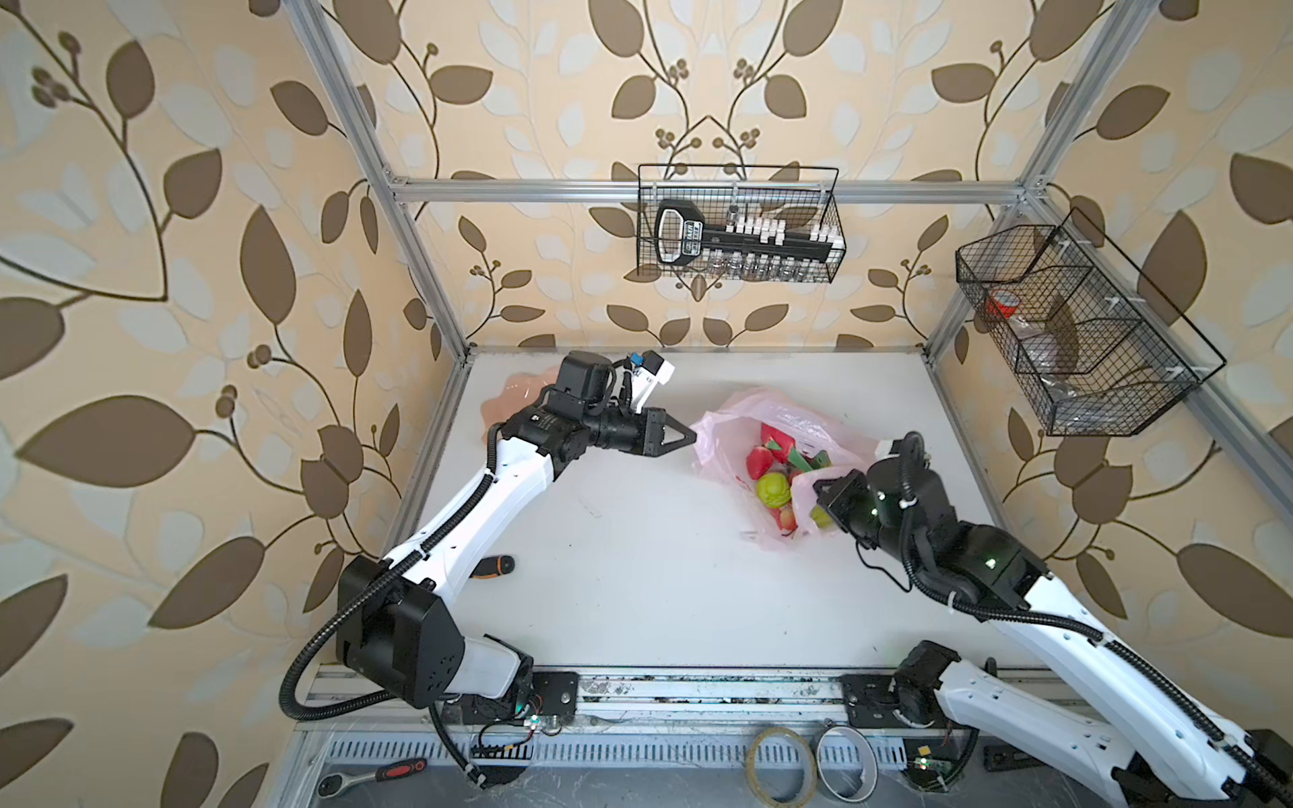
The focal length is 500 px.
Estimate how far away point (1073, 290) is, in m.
0.790
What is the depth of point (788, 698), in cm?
76.3
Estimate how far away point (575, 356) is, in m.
0.606
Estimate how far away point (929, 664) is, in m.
0.661
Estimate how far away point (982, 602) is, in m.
0.474
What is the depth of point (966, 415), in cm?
115.5
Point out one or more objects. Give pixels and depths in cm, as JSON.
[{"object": "red capped plastic bottle", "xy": [998, 299], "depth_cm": 88.7}, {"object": "black socket tool set", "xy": [796, 254], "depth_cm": 86.6}]
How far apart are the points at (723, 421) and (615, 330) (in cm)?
55.2
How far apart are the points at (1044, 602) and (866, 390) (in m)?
0.752
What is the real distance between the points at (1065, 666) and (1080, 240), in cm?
69.6
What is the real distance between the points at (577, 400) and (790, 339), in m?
0.772
